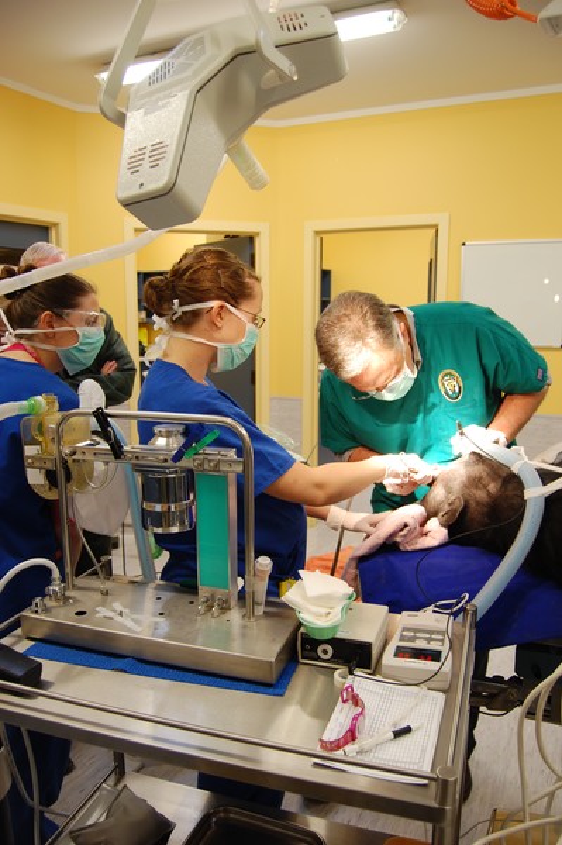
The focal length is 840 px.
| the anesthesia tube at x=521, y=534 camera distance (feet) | 6.4 |
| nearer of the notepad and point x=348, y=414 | notepad |
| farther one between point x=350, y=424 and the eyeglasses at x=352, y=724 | point x=350, y=424 |
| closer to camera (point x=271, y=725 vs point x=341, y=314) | point x=271, y=725 |
